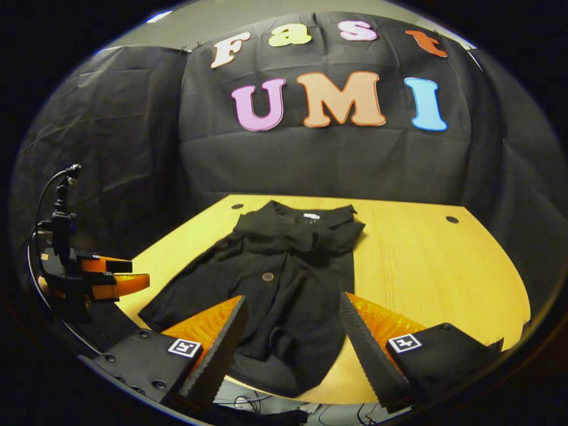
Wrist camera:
In this picture, how far from the camera is the surface at (180, 212)?
1) 2437 mm
2) 1154 mm
Answer: 2)
For the surface at (434, 178) and the surface at (356, 255), which is farther from the camera?
1) the surface at (356, 255)
2) the surface at (434, 178)
Answer: 2)
Which one is more in the foreground, the surface at (376, 283) or the surface at (160, 105)?
1) the surface at (376, 283)
2) the surface at (160, 105)
Answer: 1)
